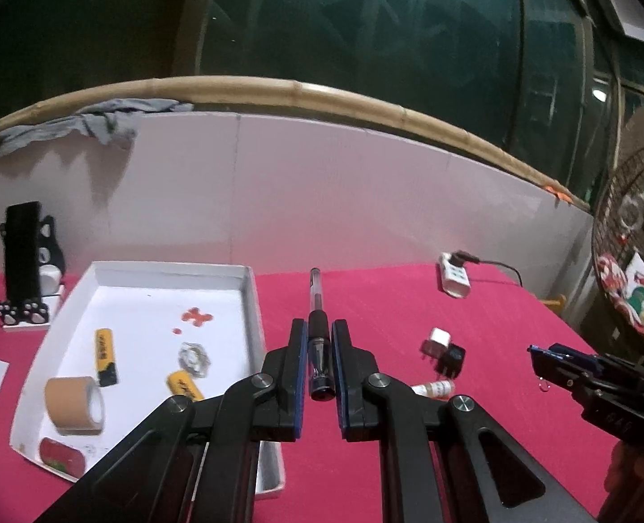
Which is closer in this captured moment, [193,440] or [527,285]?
[193,440]

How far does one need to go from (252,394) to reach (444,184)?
544mm

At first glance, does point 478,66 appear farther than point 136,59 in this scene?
Yes

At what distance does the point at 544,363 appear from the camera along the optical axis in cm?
15.0

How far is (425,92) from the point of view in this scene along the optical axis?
0.605 m

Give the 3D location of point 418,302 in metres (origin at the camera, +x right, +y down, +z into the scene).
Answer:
(0.166, 0.071, 0.449)

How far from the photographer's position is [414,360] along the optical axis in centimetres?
32.9

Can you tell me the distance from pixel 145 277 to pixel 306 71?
502 millimetres

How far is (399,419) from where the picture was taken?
61 millimetres

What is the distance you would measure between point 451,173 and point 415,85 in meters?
0.297

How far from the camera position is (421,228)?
1.753ft

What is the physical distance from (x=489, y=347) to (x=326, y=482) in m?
0.322

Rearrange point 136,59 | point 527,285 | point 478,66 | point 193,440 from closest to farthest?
point 193,440 < point 136,59 < point 478,66 < point 527,285

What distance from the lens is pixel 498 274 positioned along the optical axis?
23.40 inches

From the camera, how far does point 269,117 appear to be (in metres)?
0.339

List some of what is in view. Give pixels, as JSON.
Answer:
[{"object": "phone stand", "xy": [25, 261]}, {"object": "white tray", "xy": [251, 310]}, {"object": "tape roll", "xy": [74, 404]}, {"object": "clear pen", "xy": [318, 319]}]

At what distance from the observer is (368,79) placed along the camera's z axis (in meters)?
0.543

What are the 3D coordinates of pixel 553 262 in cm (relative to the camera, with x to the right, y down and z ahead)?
(111.3, 0.3, 98.1)
